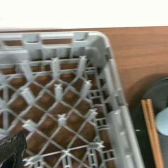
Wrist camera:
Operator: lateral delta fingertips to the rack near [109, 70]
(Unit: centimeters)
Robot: Right 1.9 cm.
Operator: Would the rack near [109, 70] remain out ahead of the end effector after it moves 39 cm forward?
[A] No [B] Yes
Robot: [A] No
